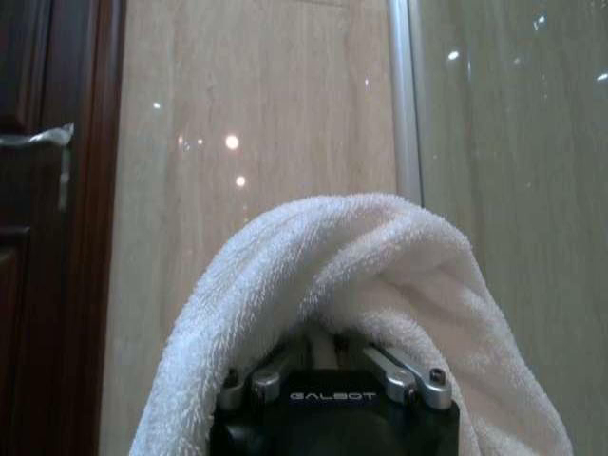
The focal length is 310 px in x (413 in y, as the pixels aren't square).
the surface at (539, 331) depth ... 0.571 metres
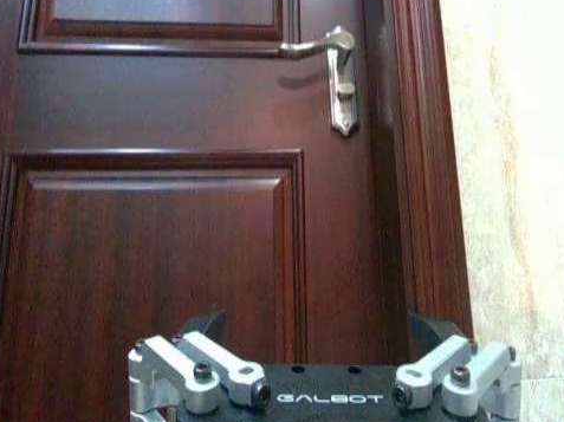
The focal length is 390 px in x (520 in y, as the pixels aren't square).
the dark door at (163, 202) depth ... 0.568 metres
